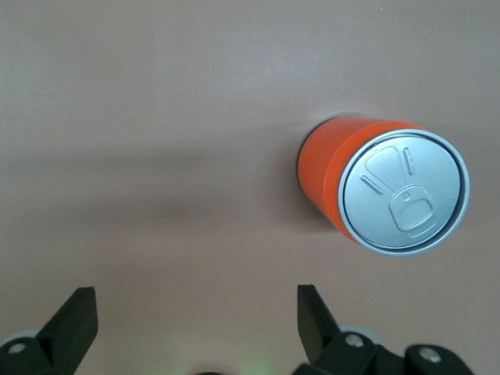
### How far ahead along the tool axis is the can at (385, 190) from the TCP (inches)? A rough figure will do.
In the gripper's forward direction, the gap from the tips to the can at (385, 190) measures 10 inches.

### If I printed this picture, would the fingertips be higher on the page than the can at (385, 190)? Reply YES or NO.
NO.

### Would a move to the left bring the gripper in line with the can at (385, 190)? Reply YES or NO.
NO

